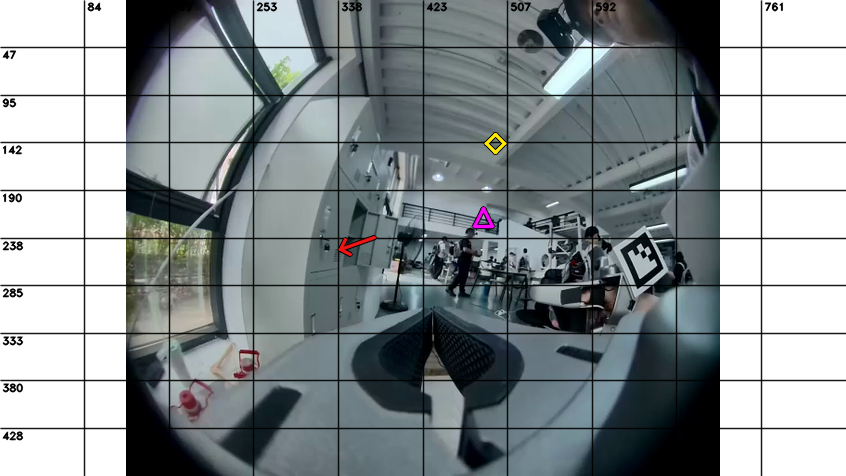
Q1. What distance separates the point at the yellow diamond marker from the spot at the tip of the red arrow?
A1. 2.49 metres.

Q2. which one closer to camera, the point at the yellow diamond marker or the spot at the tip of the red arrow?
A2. The spot at the tip of the red arrow.

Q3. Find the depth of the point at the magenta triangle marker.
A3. 5.15 metres.

